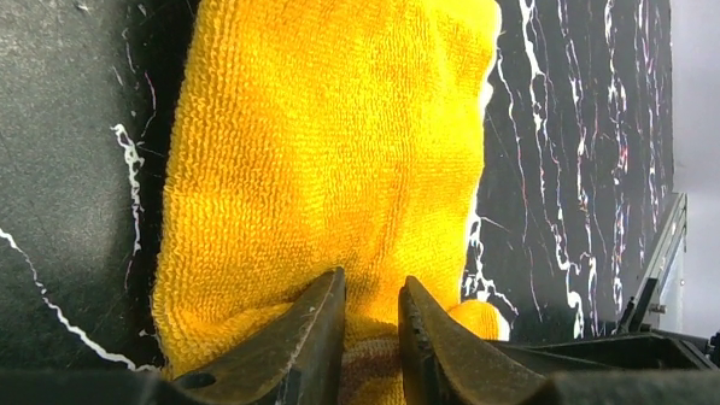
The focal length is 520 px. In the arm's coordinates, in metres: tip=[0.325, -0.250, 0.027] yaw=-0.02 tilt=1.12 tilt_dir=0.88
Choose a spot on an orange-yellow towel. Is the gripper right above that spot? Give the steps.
Orange-yellow towel: pixel (325, 169)
Going straight down, the gripper lands at: (357, 286)
Gap right in the image ~ -0.017 m
Gap up in the image ~ 0.033 m
Image right, in the arm's axes = (cos(yaw), sin(yaw)) = (cos(-0.02), sin(-0.02)) = (1.000, -0.020)
Image up, in the arm's axes = (-sin(yaw), cos(yaw)) = (0.020, 1.000)
Move = gap right * image right + gap up * image up = -0.017 * (1.000, -0.020) + 0.033 * (0.020, 1.000) = (-0.016, 0.033) m
New position = tip + move = (0.325, -0.250) + (-0.016, 0.033) = (0.309, -0.217) m
Distance to move = sqrt((-0.016)**2 + 0.033**2) = 0.037 m
Lined up (within 0.02 m)? 0.037 >= 0.02, so no
